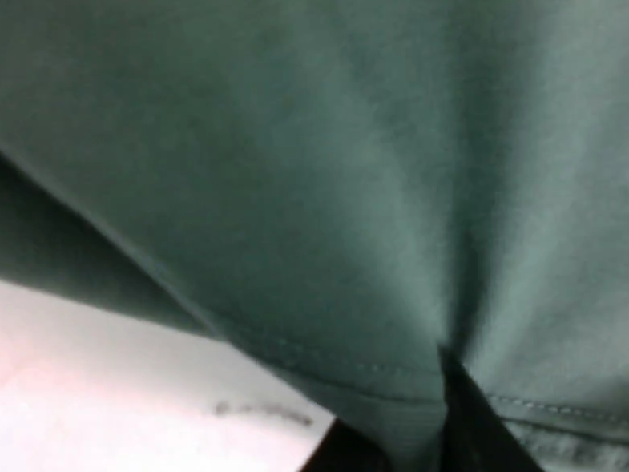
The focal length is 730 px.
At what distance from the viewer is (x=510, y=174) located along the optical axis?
4.22 inches

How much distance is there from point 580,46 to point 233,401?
0.257 ft

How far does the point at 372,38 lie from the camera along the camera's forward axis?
99 mm

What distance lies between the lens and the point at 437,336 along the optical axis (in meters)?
0.113

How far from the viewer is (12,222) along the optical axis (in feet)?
0.357

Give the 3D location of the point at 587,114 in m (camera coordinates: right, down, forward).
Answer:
(0.041, -0.018, 0.106)

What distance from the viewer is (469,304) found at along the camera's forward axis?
0.113 meters

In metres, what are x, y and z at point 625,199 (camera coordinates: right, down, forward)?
(0.050, -0.006, 0.112)

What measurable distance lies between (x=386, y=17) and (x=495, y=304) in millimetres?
48

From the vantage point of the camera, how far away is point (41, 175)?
107 millimetres

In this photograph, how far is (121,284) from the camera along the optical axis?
4.48 inches

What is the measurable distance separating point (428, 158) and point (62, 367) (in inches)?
2.58

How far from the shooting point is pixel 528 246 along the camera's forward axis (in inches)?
4.39

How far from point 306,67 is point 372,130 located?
0.042 feet

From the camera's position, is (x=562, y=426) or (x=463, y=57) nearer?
(x=463, y=57)

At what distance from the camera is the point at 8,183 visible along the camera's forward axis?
107 mm

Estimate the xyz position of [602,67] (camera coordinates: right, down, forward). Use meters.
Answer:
(0.042, -0.025, 0.104)

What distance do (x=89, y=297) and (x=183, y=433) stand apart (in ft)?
0.094

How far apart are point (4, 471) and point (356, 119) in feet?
0.274

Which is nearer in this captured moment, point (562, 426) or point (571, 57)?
point (571, 57)

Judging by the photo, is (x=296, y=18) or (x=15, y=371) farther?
(x=15, y=371)
